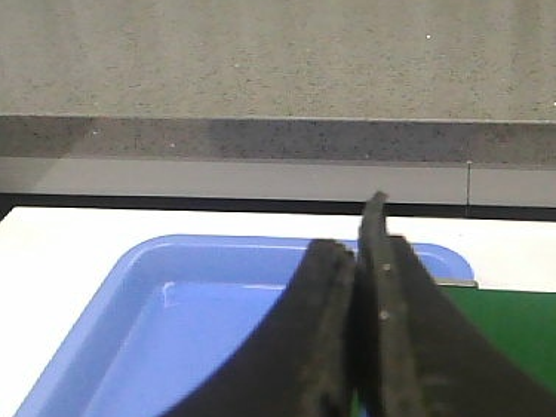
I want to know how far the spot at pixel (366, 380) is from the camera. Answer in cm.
Roughly 10.1 centimeters.

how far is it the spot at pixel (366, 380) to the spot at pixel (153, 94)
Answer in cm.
Roughly 58.4 centimeters.

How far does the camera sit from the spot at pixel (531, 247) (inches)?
Roughly 22.8 inches.

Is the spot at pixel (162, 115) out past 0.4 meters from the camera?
Yes.

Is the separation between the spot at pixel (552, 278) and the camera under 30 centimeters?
No.

